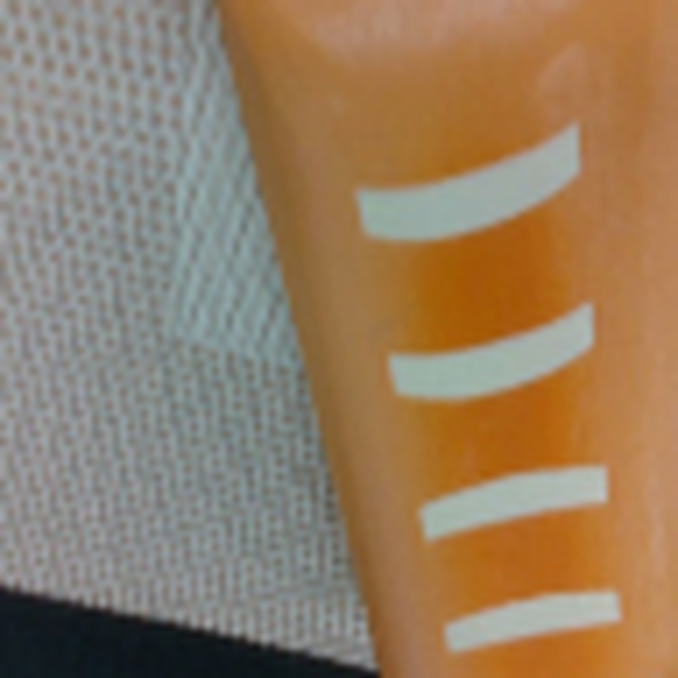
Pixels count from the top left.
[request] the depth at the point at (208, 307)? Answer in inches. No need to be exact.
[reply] 5 inches
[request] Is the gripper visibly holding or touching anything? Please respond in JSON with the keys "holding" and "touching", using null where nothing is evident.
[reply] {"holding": null, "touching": null}
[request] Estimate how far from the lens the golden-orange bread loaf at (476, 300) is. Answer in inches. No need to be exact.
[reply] 4 inches
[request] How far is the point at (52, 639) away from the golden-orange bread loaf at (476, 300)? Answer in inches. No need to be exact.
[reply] 4 inches
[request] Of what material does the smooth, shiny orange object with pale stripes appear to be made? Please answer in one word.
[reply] Plastic
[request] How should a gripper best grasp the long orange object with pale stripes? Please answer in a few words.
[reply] Across its narrower width, gently.
